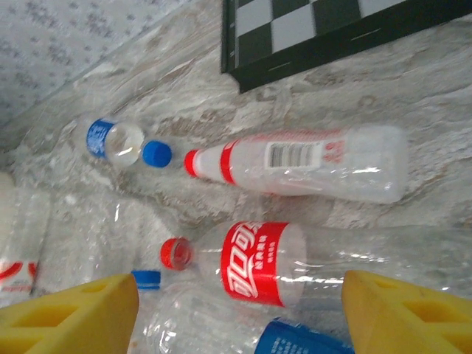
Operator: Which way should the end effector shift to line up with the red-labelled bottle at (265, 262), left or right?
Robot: right
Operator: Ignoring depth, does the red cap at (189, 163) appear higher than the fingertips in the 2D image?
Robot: yes
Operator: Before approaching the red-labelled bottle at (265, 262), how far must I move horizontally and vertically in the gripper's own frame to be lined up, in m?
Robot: right 0.019 m / down 0.063 m
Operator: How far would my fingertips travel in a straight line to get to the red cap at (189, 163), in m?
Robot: around 0.218 m
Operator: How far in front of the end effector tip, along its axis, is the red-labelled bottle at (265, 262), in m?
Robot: around 0.082 m
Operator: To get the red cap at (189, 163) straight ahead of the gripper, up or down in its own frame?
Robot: down
